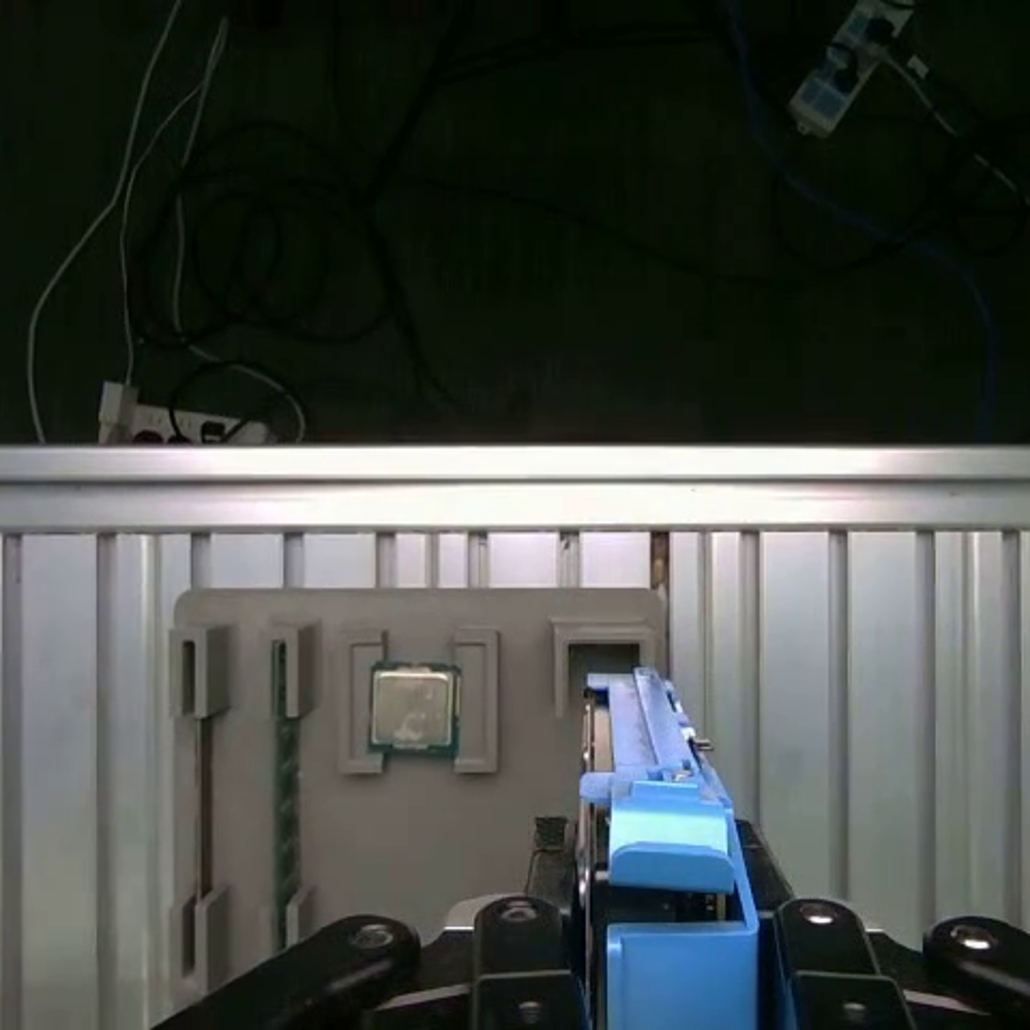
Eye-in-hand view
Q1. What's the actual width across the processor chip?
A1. Roughly 0.035 m

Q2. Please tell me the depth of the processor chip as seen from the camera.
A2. Roughly 0.348 m

